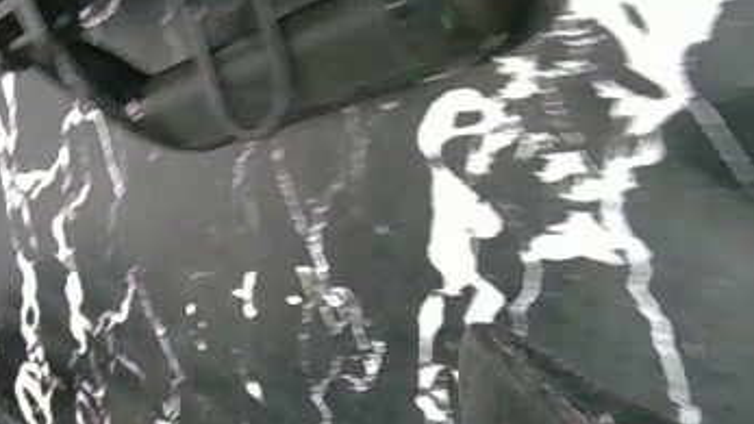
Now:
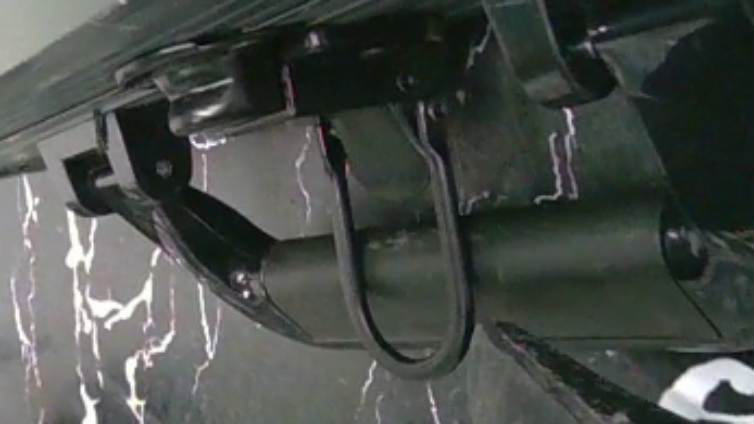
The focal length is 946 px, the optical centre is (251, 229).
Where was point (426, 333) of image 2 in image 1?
[263, 111]
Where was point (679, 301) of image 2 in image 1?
[416, 47]
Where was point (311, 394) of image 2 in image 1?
[199, 201]
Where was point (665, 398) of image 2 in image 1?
[426, 128]
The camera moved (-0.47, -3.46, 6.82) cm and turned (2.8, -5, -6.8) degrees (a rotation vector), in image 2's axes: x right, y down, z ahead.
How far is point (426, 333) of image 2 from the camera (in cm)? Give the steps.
Match in image 1: (263, 111)
Lens distortion: small
Corrected for the turn = (263, 111) rotated by (-2.8, 5, 6.8) degrees = (357, 164)
Parallax in y = 164 - 333 = -169 px
Pixels from centre = 164 - 229 = -65 px
Depth = (focal length * move down - pixels from centre * move ahead) / parallax = (946 * (-3.46) - (-65) * 6.82) / (-169) = (-3273.16 - (-443.3)) / (-169) = -2829.86 / (-169) = 16.7 cm
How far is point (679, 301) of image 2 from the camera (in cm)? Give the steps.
Match in image 1: (416, 47)
Lens distortion: small
Corrected for the turn = (416, 47) rotated by (-2.8, 5, 6.8) degrees = (519, 117)
Parallax in y = 117 - 301 = -184 px
Pixels from centre = 117 - 229 = -112 px
Depth = (focal length * move down - pixels from centre * move ahead) / parallax = (946 * (-3.46) - (-112) * 6.82) / (-184) = (-3273.16 - (-763.84)) / (-184) = -2509.32 / (-184) = 13.6 cm
